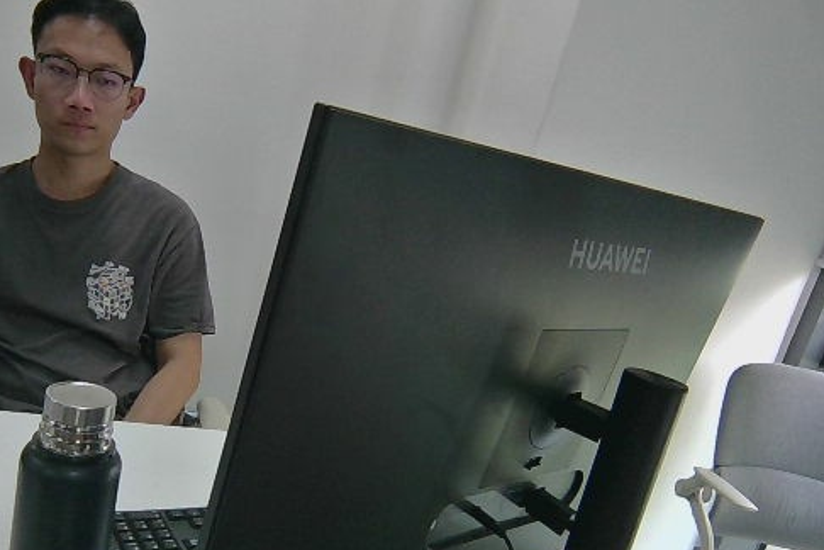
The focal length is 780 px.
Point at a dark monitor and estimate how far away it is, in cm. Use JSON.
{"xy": [456, 284], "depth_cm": 43.4}
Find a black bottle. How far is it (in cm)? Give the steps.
Location: (68, 465)
Edges: (11, 526), (105, 540)
Apparent size = √((105 - 11)² + (540 - 526)²) = 95 px
True size ≈ 6.6 cm
Depth = focal length · true size / apparent size = 780 · 6.6 / 95 = 54.2 cm
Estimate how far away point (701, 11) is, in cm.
167.2
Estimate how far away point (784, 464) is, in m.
1.85
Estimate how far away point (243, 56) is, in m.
2.11
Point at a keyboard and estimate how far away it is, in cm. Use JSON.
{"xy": [151, 542], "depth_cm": 76.6}
